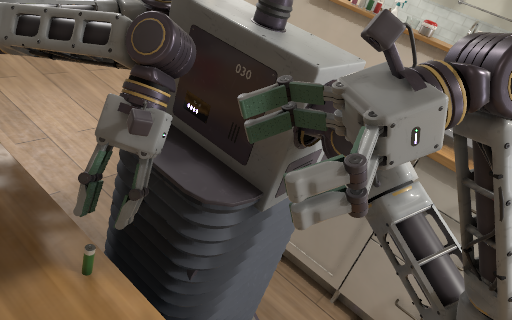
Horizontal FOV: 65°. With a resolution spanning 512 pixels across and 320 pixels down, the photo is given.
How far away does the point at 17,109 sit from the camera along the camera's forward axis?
2415mm

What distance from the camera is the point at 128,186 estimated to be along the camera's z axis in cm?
78.8

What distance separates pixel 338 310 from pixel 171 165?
1436 mm

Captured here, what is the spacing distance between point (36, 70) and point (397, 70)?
10.239 ft

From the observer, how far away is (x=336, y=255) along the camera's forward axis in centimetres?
178.2

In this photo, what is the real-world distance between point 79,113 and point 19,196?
212.0 cm

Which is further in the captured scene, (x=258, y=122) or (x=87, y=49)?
(x=87, y=49)

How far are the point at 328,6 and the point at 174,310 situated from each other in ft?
5.356

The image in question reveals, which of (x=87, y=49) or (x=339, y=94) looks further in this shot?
(x=87, y=49)

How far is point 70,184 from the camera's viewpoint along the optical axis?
2015 mm

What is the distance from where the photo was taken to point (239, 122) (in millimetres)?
724

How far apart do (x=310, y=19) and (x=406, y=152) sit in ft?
6.051

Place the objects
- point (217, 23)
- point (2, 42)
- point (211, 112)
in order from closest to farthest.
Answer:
1. point (2, 42)
2. point (217, 23)
3. point (211, 112)

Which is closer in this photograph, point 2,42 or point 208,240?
point 2,42

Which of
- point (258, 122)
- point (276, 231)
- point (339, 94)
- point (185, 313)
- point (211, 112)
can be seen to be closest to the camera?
point (339, 94)

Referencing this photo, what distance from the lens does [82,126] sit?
8.118 feet

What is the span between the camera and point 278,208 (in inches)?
33.76

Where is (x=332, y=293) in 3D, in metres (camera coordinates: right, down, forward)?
(0.368, 0.643, 1.928)

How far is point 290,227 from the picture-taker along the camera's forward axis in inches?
39.50

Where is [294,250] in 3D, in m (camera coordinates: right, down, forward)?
(0.184, 0.433, 1.914)

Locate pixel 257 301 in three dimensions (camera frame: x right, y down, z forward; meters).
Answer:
(0.004, 0.410, 1.160)

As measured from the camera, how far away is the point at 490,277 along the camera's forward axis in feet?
1.448

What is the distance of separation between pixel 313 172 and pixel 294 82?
12.9cm
